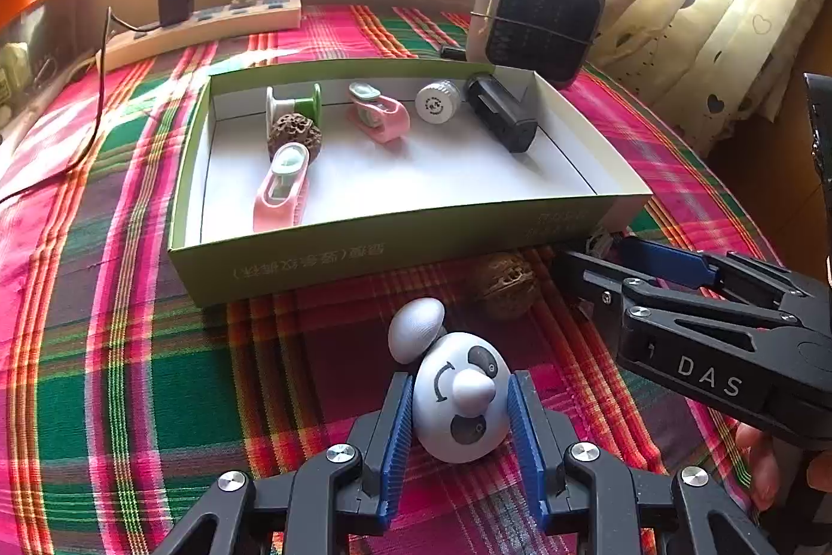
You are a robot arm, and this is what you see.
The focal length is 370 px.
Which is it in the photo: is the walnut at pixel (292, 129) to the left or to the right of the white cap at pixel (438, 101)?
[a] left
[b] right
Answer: a
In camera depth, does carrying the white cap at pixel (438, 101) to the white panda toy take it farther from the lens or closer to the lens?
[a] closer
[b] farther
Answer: a
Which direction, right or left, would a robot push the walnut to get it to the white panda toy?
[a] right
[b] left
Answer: a
